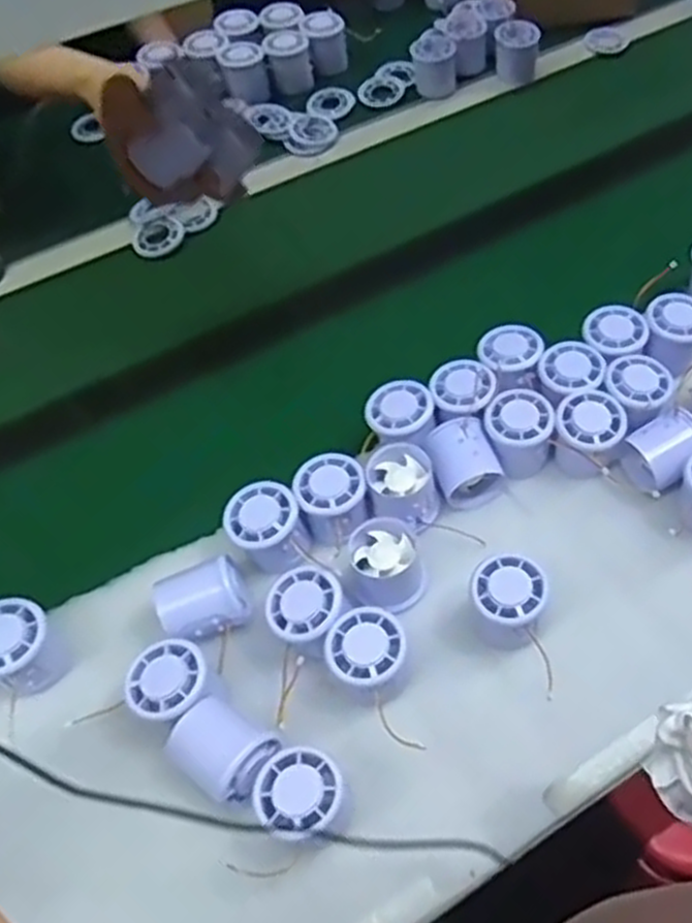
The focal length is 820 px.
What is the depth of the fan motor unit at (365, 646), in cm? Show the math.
Edges: (365, 606), (365, 694)
Real span ~ 6.3 cm
Apparent span = 694 - 606 = 88 px
Depth = focal length * real span / apparent span = 820 * 6.3 / 88 = 58.7 cm
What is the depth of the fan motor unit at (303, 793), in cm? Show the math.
Edges: (297, 746), (297, 840)
Real span ~ 6.1 cm
Apparent span = 840 - 746 = 94 px
Depth = focal length * real span / apparent span = 820 * 6.1 / 94 = 53.2 cm
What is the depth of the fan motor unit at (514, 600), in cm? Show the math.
Edges: (509, 553), (509, 648)
Real span ~ 7.0 cm
Apparent span = 648 - 553 = 95 px
Depth = focal length * real span / apparent span = 820 * 7.0 / 95 = 60.4 cm
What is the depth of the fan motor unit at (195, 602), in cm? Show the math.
Edges: (158, 618), (244, 585)
Real span ~ 6.9 cm
Apparent span = sqrt((244 - 158)**2 + (618 - 585)**2) = 92 px
Depth = focal length * real span / apparent span = 820 * 6.9 / 92 = 61.5 cm
